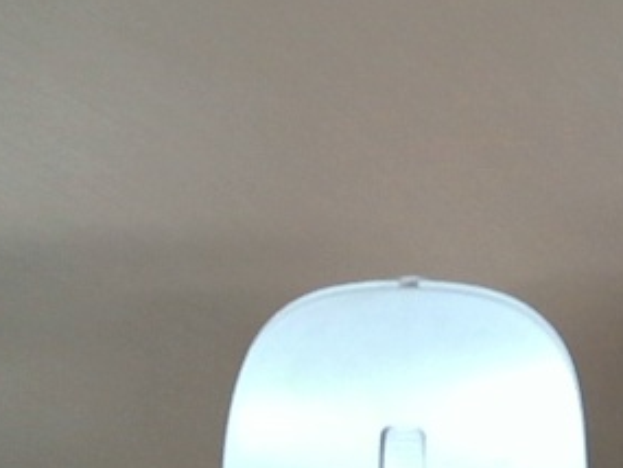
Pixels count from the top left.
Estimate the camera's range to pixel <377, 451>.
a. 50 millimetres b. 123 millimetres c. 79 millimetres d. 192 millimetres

b

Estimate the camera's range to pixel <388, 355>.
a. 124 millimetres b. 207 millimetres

a

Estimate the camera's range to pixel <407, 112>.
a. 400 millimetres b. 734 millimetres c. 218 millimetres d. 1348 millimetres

c

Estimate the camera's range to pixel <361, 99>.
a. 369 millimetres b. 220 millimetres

b

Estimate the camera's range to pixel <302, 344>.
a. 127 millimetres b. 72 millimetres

a

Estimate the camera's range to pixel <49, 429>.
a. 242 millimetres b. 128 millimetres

a

